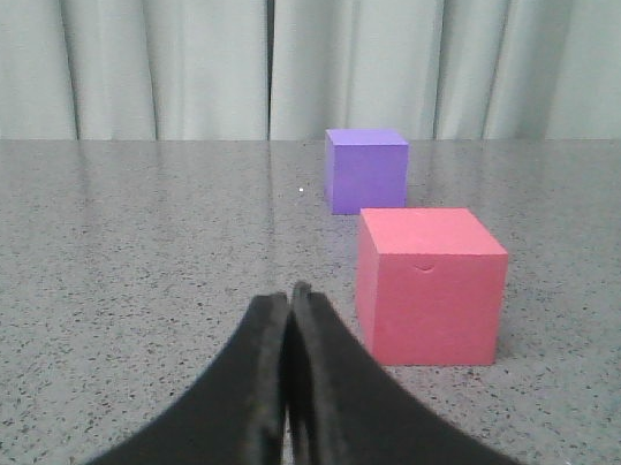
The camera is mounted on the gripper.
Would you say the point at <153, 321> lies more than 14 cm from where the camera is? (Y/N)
Y
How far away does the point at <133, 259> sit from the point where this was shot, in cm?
38.8 cm
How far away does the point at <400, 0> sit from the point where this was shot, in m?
0.663 m
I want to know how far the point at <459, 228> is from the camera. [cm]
29.0 cm
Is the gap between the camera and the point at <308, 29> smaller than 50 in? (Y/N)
Y
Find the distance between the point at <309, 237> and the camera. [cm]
42.8 cm
